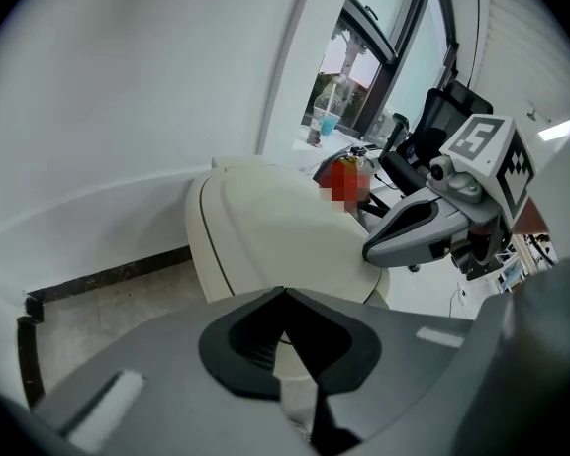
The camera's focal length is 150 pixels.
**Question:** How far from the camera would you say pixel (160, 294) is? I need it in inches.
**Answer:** 14.5 in

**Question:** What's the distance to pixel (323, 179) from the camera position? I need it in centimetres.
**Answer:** 33.0 cm

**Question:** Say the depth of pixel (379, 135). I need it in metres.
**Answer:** 1.183 m

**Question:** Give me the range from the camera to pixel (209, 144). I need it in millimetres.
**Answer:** 260 mm

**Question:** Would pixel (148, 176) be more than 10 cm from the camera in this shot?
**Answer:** yes

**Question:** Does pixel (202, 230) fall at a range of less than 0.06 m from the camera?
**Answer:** no

